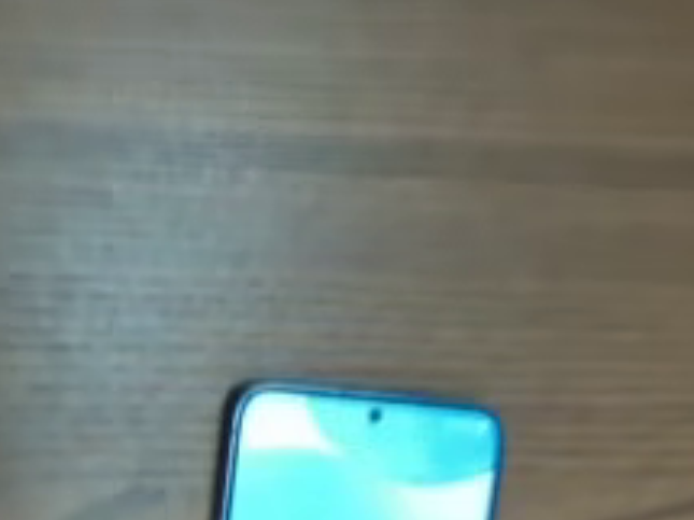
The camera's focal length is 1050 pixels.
How far from the camera would you say pixel column 350, row 360 is? Report lengths in inches. Tell me briefly.
I'd say 11.3 in.
How far away from the viewer does pixel column 27, row 130 sit? Report lengths in inches. Tell me briefly.
The depth is 10.0 in.
Is pixel column 605, row 250 more distant from the camera than 9 in? (yes/no)
Yes
From the viewpoint of this shot, is pixel column 540, row 495 under 20 in away? (yes/no)
Yes
what depth is pixel column 108, row 289 at
Report lengths in inches. Tell me briefly.
Depth: 10.2 in.
